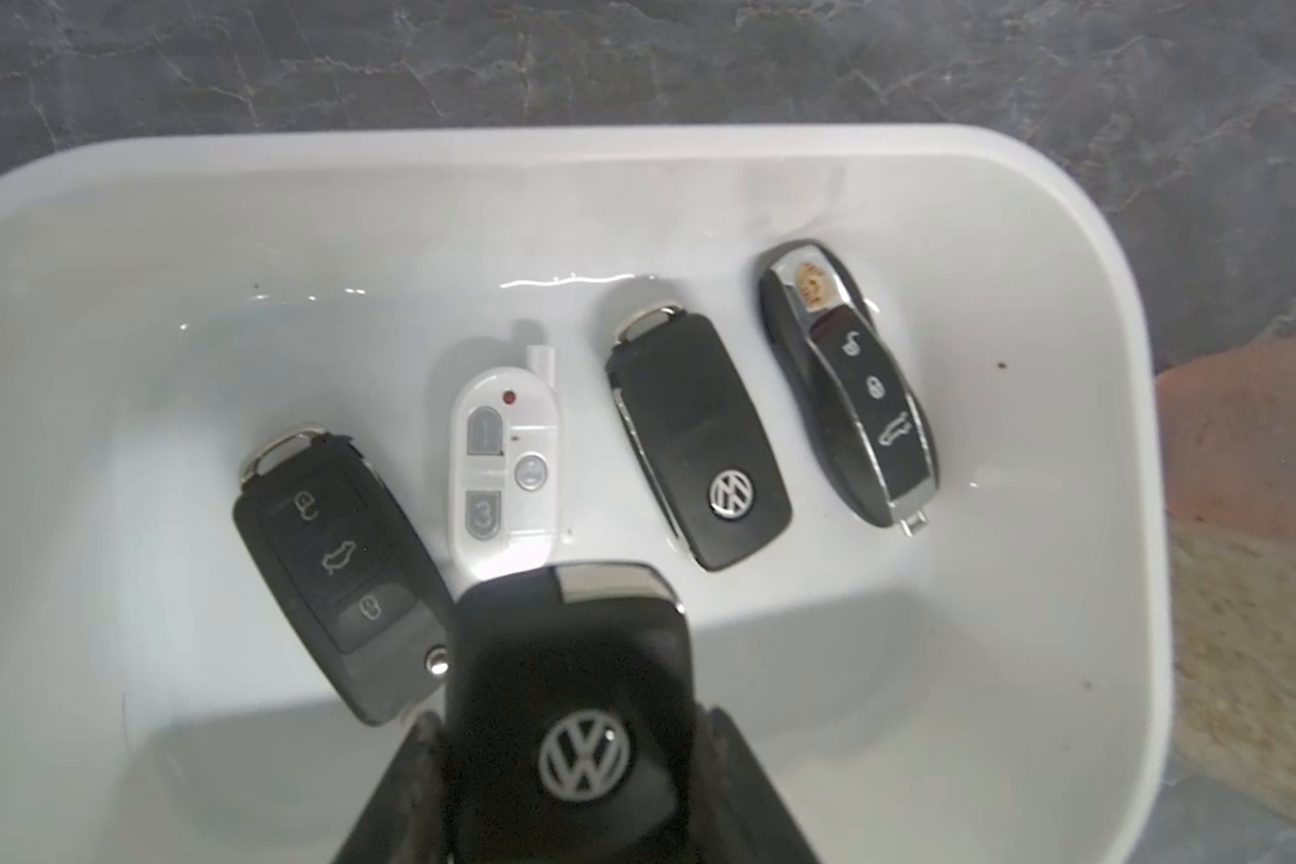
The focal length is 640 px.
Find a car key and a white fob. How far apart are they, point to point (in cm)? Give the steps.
Car key: pixel (342, 559), depth ~ 14.9 cm
White fob: pixel (508, 412), depth ~ 16.2 cm
Difference across the image ~ 4.9 cm
Depth difference = 16.2 - 14.9 = 1.3 cm
Total distance = sqrt(difference across the image**2 + depth difference**2) = sqrt(4.9**2 + 1.3**2) = 5.1 cm
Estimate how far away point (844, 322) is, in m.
0.178
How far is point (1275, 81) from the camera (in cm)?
23.6
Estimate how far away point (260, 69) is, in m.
0.166
